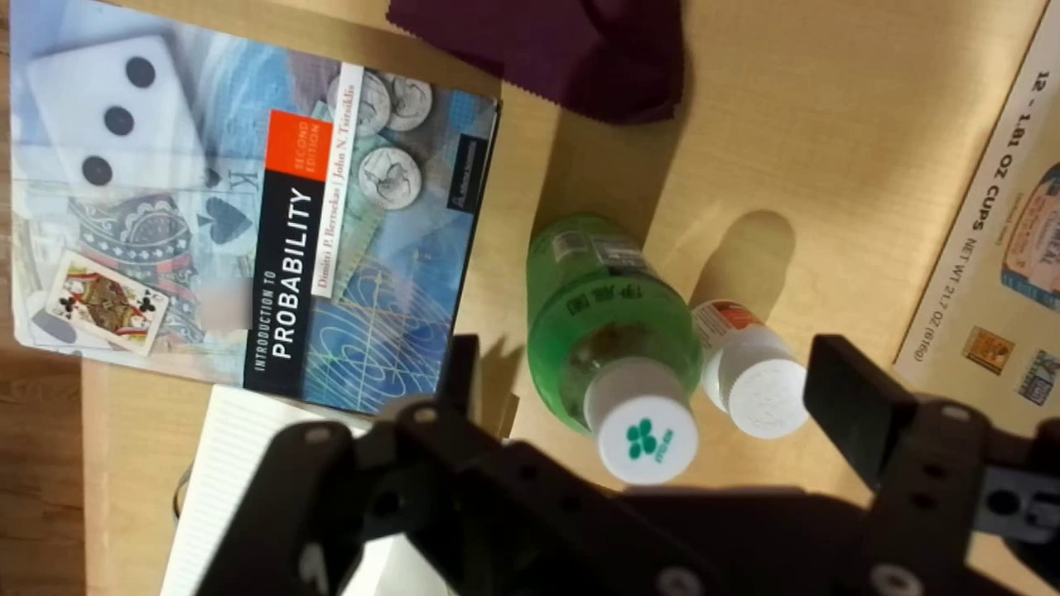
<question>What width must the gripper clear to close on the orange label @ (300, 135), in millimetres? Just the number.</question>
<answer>31</answer>
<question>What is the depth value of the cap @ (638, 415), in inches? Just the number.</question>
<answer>6.7</answer>
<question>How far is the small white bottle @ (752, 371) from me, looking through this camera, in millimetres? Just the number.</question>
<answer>295</answer>
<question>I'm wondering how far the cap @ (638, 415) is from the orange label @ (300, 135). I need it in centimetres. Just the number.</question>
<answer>23.9</answer>
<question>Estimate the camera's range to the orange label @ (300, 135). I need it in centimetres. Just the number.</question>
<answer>31.5</answer>
